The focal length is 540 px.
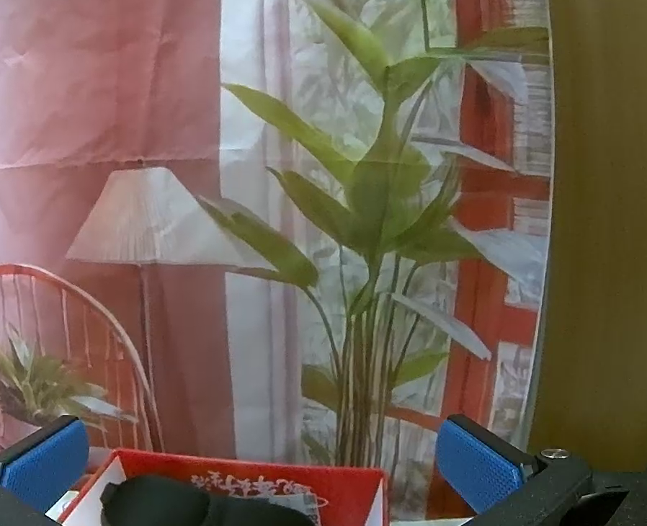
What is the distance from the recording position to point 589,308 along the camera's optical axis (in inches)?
24.57

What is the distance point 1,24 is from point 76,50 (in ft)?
0.520

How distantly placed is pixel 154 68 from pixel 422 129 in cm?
32.9

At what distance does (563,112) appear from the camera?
574 mm

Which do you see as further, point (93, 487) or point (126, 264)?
point (126, 264)

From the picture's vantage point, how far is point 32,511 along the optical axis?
64 millimetres

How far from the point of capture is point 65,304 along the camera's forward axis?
68.6 centimetres

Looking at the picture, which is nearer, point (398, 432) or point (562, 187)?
point (562, 187)

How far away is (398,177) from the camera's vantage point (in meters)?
0.612

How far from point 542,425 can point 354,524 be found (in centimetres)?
29.4

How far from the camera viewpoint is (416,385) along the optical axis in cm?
67.8

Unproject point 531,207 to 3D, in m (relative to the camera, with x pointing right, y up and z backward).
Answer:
(0.241, 0.066, -0.590)

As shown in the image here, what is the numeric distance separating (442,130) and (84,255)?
1.565 feet

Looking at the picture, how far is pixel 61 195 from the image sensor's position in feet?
2.164

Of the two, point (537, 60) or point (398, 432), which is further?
point (398, 432)

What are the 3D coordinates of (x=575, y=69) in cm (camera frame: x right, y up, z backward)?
(30.3, 23.1, -56.5)

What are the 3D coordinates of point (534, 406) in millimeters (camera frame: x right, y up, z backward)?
(279, -181, -649)

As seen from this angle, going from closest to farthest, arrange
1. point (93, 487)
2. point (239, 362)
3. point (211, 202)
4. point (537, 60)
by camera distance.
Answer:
point (93, 487)
point (537, 60)
point (211, 202)
point (239, 362)

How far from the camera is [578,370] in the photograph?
0.643m

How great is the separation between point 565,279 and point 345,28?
1.293ft

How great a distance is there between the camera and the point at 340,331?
673mm

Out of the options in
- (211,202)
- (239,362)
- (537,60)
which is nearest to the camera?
(537,60)

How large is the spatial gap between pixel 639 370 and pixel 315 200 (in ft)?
1.606
